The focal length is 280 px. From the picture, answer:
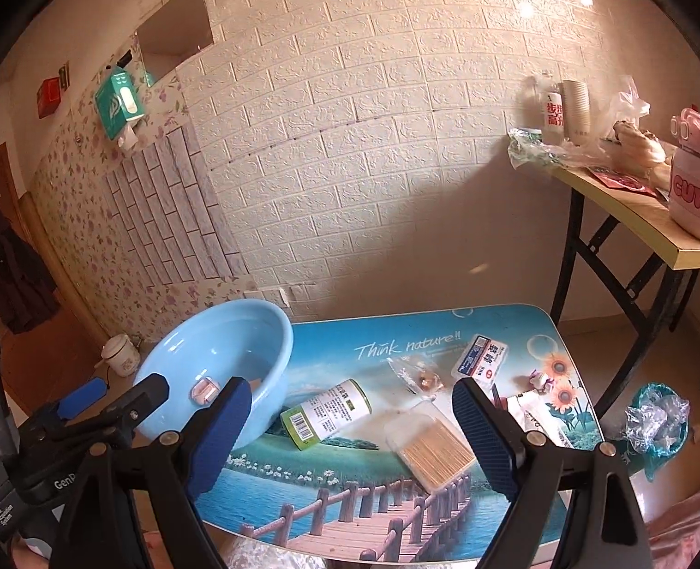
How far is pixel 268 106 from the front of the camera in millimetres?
641

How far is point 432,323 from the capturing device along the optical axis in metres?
0.415

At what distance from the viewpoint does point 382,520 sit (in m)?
0.194

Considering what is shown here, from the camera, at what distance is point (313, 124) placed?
663 mm

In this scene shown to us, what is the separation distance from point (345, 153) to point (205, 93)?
48.0 centimetres

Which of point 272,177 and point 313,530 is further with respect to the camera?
point 272,177

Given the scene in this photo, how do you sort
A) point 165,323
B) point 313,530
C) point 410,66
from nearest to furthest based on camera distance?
1. point 313,530
2. point 410,66
3. point 165,323

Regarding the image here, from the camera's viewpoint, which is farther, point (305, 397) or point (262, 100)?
point (262, 100)

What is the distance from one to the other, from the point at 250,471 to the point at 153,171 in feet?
3.325

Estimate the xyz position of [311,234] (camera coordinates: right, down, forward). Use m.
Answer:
(-0.119, -0.155, 0.856)

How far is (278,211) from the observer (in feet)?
2.713

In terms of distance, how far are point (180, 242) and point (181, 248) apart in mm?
27

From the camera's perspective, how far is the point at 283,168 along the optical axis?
746mm

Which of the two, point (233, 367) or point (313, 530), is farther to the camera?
point (233, 367)

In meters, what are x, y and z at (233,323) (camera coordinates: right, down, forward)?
(-0.184, 0.060, 0.416)

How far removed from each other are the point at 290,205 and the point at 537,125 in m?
0.751

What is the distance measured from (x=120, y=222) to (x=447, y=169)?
1303 millimetres

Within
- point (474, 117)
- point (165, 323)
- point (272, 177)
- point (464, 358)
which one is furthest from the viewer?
point (165, 323)

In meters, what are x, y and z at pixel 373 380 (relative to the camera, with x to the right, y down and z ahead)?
(0.030, 0.124, 0.349)

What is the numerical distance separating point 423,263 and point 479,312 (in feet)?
1.494

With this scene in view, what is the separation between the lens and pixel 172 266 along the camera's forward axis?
3.382 ft

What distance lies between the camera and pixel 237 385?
0.102 m

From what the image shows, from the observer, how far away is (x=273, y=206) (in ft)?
2.696
